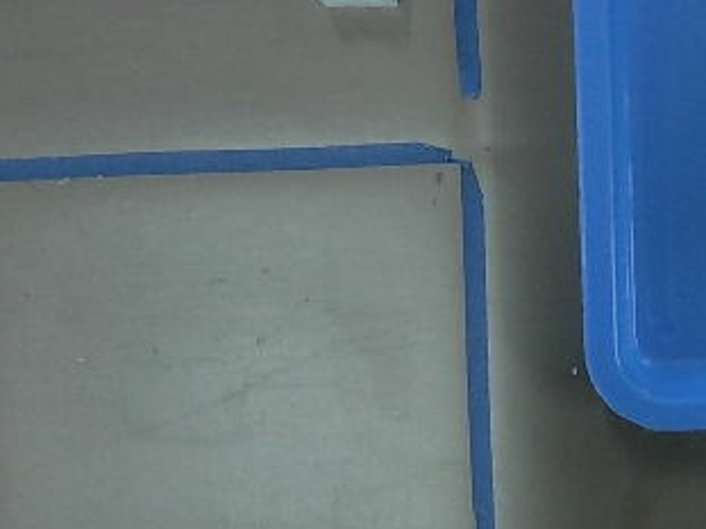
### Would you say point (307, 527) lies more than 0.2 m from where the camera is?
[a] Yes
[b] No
a

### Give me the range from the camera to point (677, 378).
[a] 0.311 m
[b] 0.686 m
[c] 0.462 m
c

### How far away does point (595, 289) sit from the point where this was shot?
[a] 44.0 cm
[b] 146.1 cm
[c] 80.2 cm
a

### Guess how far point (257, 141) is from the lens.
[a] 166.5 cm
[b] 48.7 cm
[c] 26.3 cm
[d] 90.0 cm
b

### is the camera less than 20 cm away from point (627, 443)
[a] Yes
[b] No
b

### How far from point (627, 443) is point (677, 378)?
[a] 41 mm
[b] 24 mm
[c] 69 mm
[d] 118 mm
a

